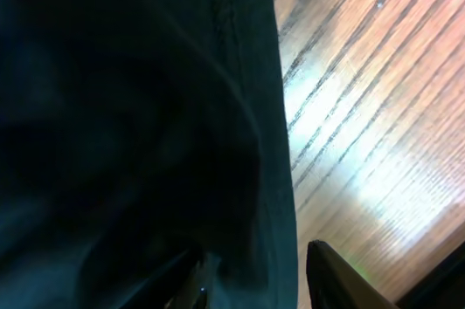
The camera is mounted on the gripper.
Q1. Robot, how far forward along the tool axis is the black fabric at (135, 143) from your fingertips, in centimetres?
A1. 1.2 cm

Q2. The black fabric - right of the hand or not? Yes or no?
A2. no

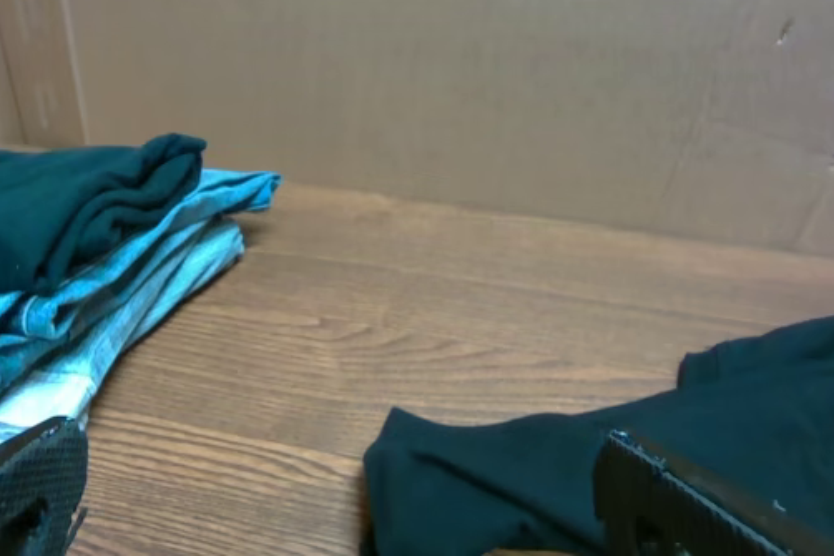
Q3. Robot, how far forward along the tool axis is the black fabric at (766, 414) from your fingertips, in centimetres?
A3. 18.5 cm

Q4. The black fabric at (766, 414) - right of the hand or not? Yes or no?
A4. yes

